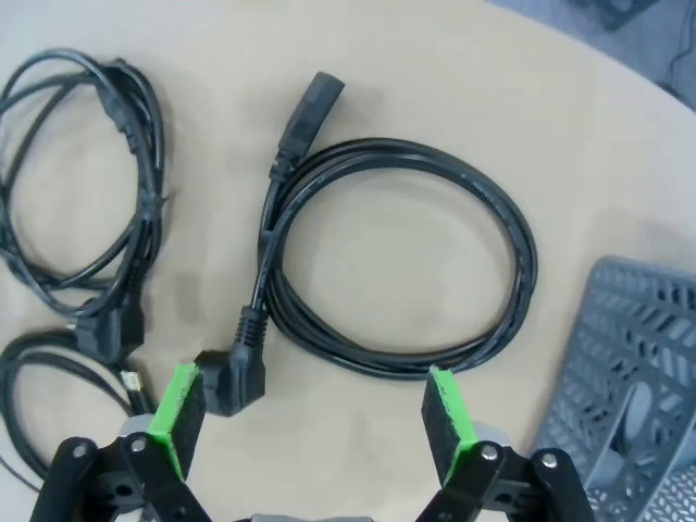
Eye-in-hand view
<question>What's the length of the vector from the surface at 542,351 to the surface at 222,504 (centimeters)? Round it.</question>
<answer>26 cm</answer>
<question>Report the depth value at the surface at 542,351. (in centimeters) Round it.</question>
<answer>24 cm</answer>
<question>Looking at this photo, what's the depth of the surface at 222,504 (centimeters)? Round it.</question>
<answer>25 cm</answer>
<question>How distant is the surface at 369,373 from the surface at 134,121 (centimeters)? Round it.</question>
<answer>19 cm</answer>
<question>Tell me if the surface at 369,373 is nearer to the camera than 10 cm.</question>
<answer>no</answer>
